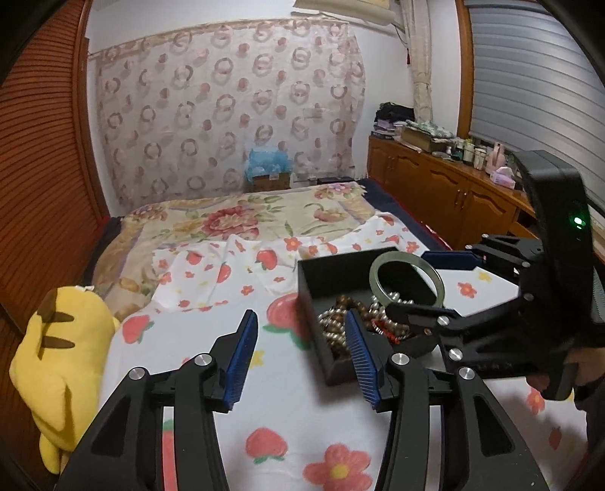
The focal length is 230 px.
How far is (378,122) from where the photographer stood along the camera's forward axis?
1.848 metres

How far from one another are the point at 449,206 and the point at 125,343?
1691 millimetres

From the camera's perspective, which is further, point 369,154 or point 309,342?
point 369,154

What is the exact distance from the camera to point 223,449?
0.142m

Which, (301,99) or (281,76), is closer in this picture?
(281,76)

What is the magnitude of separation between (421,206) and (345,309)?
1.663 m

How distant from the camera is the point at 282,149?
1.860m

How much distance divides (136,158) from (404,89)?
2.557 meters

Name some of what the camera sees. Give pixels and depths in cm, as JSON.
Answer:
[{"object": "bed", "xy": [235, 423], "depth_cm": 16.3}]

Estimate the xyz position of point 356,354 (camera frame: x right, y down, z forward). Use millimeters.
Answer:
(24, 44, 95)

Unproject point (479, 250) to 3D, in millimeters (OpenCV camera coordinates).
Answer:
(151, -6, 157)

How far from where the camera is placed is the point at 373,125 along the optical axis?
1.921 metres

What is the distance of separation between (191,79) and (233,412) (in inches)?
79.74

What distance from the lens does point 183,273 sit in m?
0.684

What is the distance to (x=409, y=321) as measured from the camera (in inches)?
5.39

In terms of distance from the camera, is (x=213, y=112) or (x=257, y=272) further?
(x=213, y=112)

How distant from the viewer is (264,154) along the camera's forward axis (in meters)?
1.817

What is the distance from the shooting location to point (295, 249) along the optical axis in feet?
2.595
